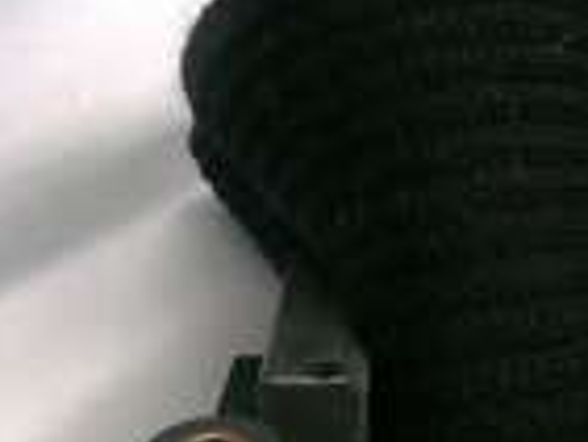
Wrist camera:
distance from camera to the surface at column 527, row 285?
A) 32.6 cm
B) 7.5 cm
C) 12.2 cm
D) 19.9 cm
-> B) 7.5 cm
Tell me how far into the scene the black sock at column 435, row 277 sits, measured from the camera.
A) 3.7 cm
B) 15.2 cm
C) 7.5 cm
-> C) 7.5 cm
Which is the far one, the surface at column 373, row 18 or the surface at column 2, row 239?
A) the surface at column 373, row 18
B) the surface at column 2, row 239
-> B) the surface at column 2, row 239
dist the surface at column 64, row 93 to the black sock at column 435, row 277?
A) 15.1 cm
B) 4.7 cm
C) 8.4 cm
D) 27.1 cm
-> C) 8.4 cm
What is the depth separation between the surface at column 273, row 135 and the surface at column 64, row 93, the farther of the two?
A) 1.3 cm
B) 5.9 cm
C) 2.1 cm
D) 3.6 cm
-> B) 5.9 cm
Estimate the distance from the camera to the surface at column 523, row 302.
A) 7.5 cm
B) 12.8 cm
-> A) 7.5 cm
